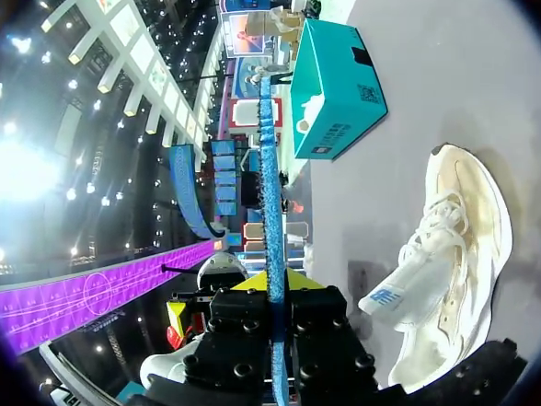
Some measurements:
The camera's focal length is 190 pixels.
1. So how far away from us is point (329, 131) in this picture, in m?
It's about 0.424m away.
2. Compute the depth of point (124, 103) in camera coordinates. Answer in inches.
Approximately 166.6in.
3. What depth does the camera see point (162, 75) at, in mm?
Close to 5299mm.
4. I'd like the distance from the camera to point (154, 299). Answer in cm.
Its depth is about 580.4cm.
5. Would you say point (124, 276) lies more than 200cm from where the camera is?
Yes
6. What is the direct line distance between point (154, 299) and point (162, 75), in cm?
approx 845.2cm
